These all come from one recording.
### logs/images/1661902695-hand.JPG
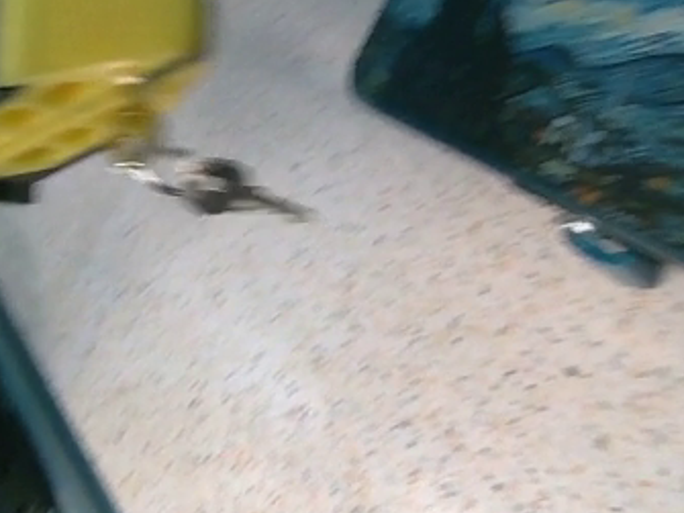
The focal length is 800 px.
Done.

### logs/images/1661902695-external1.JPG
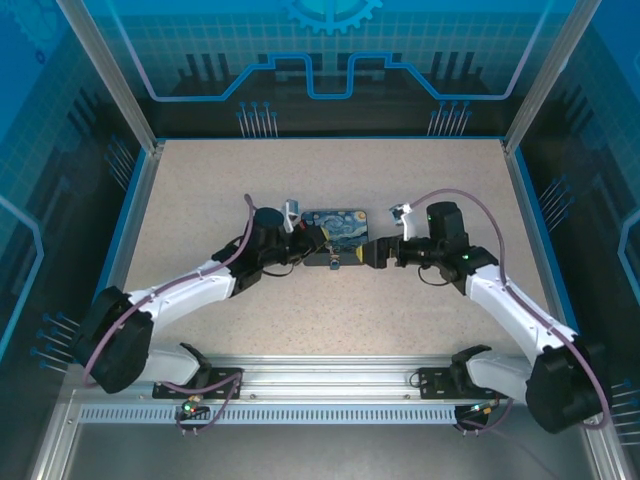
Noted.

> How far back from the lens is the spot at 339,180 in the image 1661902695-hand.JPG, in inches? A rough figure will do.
14 in
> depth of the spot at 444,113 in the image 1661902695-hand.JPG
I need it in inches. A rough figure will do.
9 in
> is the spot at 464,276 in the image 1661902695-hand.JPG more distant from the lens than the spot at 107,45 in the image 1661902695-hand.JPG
yes
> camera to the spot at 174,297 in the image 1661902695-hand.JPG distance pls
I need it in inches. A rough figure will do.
17 in
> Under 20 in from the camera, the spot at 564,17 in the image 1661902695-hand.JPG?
yes
